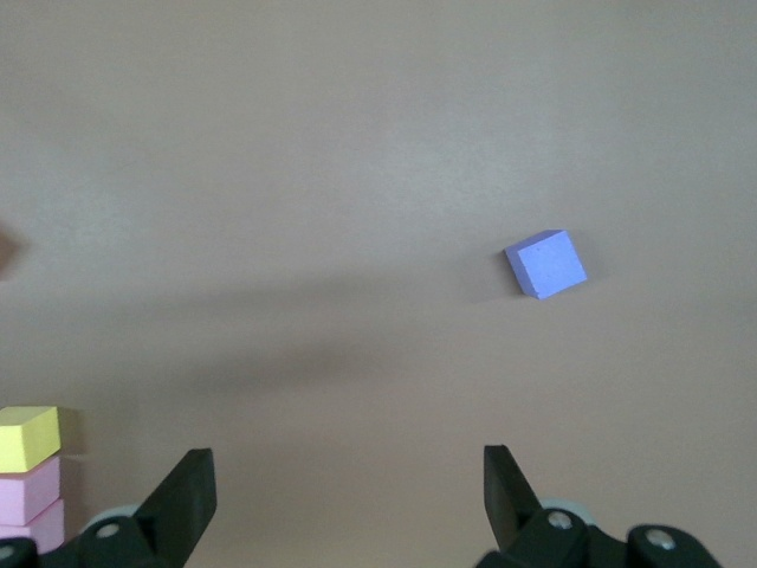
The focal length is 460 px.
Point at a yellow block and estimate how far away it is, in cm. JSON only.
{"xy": [30, 436], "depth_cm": 55.1}
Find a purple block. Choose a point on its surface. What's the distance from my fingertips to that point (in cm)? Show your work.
Where the fingertips would meet: pixel (351, 452), depth: about 16.4 cm
Purple block: pixel (547, 262), depth: about 51.2 cm
Forward = object depth - fingertip depth = 51.2 - 16.4 = 34.8 cm
Right of the fingertips: about 19.6 cm
Down from the fingertips: about -8.6 cm
Distance = sqrt(forward^2 + right^2 + down^2) = sqrt(34.8^2 + 19.6^2 + (-8.6)^2) = 40.9 cm
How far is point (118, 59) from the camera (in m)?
0.541
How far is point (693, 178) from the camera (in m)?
0.547
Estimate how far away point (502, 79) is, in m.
0.539
